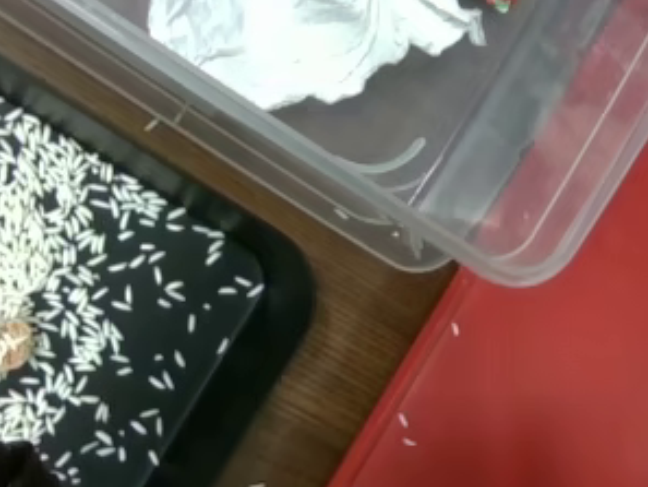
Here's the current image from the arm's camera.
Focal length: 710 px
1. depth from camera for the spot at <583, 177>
19.2cm
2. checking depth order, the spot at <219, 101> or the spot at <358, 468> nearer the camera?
the spot at <219, 101>
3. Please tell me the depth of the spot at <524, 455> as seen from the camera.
30.7cm
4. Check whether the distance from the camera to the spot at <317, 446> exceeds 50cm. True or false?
false
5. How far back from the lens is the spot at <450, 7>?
26.2cm
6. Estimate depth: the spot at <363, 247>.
28.2cm
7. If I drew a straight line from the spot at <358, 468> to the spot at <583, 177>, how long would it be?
15.6cm
